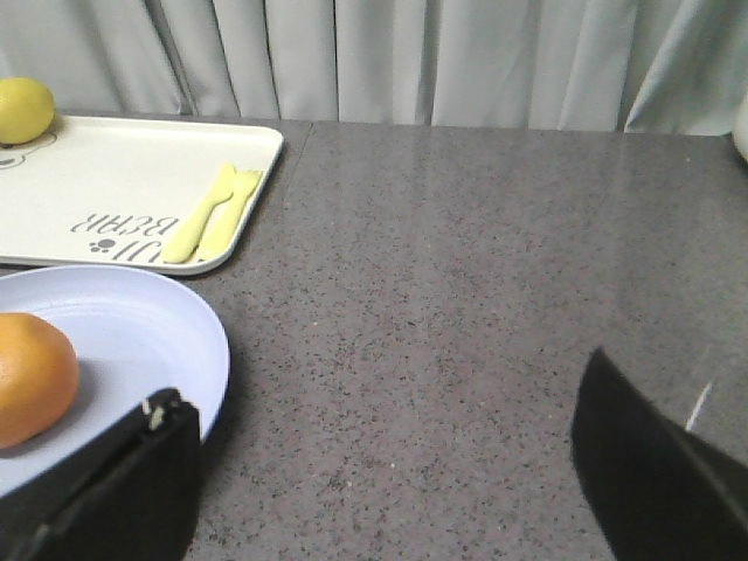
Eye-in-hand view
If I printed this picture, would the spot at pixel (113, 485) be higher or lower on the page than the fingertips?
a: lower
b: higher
a: lower
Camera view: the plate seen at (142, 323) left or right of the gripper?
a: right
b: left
b: left
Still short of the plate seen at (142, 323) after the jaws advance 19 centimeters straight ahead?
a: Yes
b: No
a: Yes
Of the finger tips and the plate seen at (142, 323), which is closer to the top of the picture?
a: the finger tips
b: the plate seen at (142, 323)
b: the plate seen at (142, 323)
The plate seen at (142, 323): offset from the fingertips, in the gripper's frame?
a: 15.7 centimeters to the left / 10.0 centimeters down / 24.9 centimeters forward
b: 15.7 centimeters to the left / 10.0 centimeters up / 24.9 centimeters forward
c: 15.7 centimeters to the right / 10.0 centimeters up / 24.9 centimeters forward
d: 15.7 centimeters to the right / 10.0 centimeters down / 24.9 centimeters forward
a: 15.7 centimeters to the left / 10.0 centimeters down / 24.9 centimeters forward
